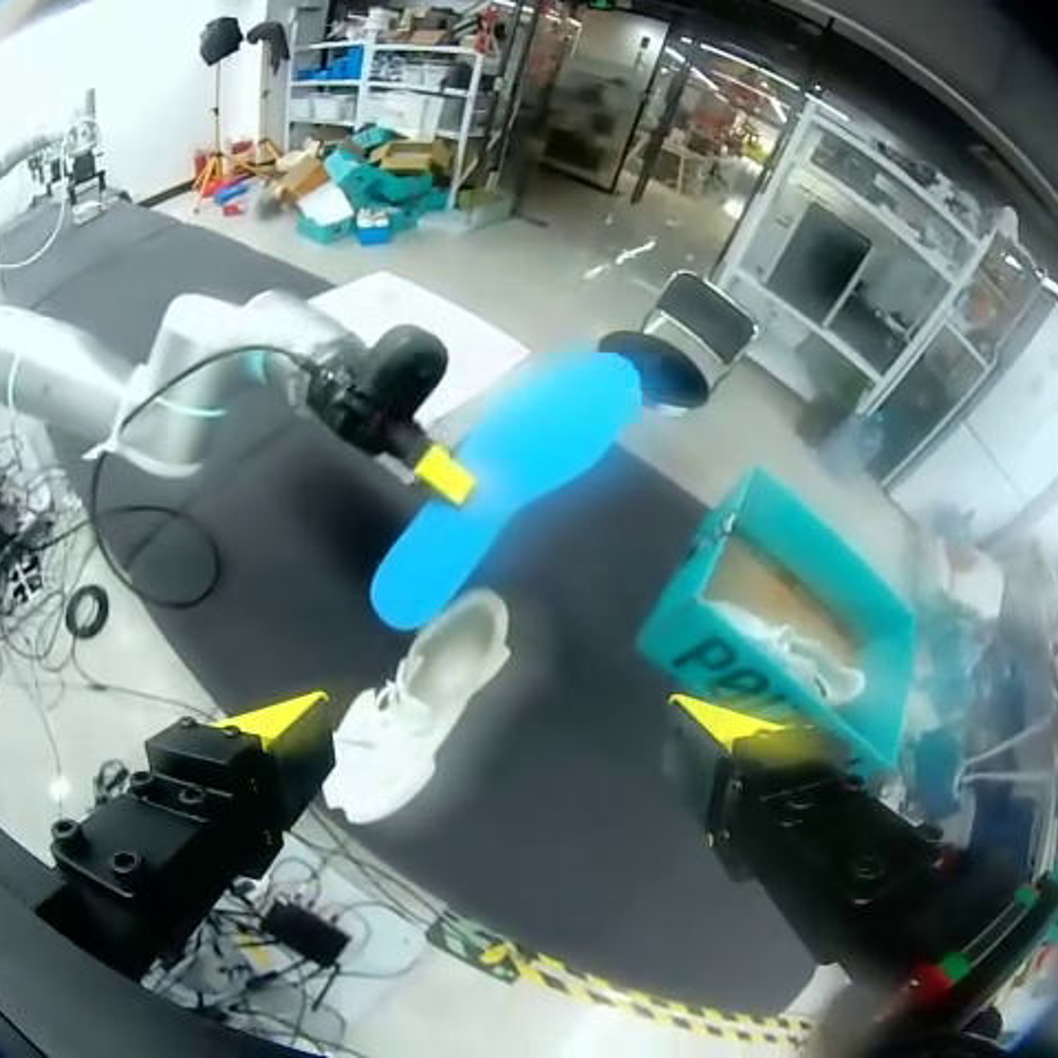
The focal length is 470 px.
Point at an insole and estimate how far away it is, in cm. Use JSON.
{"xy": [552, 428], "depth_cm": 32.0}
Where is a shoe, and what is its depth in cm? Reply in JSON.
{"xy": [391, 737], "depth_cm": 39.6}
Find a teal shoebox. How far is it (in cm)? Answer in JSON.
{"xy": [763, 556], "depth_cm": 70.1}
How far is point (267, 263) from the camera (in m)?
0.930
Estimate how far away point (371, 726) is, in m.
0.423
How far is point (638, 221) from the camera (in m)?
3.739
